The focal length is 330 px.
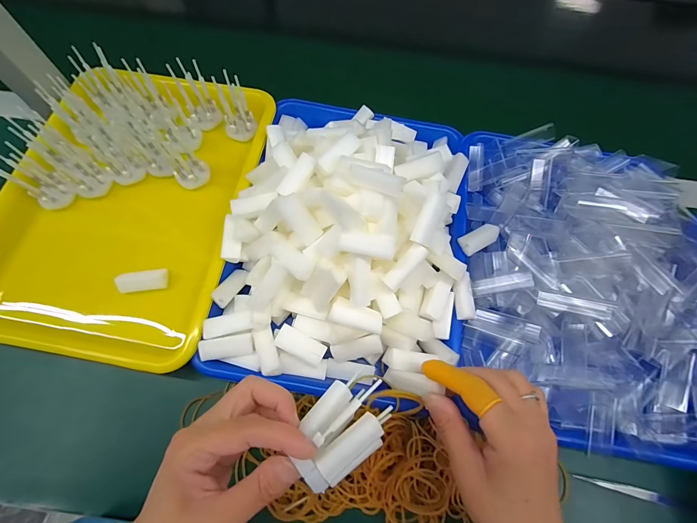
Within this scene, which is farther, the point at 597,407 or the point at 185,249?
the point at 185,249

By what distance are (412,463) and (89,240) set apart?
444mm

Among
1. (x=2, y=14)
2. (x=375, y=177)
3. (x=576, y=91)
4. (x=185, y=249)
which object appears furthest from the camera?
(x=576, y=91)

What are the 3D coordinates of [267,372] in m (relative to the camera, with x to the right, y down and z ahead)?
(-0.070, 0.096, 0.283)

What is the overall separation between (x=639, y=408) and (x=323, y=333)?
0.984ft

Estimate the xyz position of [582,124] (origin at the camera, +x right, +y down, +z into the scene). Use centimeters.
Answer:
(102.8, -60.1, 143.5)

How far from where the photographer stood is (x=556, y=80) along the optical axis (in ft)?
5.015

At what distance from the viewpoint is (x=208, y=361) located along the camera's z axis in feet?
0.959

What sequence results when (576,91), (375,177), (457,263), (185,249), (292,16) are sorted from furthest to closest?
(576,91)
(292,16)
(185,249)
(457,263)
(375,177)

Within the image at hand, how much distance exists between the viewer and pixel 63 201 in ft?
1.186

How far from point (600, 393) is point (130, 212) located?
54.4 centimetres

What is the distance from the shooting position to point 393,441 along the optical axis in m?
0.279

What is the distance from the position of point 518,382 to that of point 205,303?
27.4 centimetres

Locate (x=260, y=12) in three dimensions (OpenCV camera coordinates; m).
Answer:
(-0.326, -0.924, 1.214)

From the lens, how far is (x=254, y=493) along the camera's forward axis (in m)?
0.195

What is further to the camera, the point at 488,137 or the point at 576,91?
the point at 576,91

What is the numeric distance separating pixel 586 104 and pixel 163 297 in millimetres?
1793

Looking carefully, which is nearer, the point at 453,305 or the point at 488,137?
the point at 453,305

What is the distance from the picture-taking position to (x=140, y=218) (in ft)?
1.408

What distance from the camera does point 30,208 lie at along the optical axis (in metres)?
0.350

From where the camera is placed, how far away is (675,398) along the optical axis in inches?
11.43

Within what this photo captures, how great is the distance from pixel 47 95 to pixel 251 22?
1155 millimetres

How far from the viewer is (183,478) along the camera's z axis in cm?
18.9
